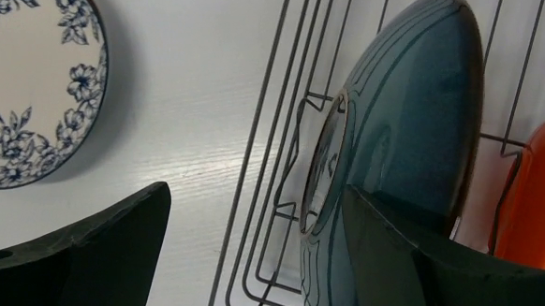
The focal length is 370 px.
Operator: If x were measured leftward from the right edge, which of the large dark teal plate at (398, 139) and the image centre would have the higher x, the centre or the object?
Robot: the centre
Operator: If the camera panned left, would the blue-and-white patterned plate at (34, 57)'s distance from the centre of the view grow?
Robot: no
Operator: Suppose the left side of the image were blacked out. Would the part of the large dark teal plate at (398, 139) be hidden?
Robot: no
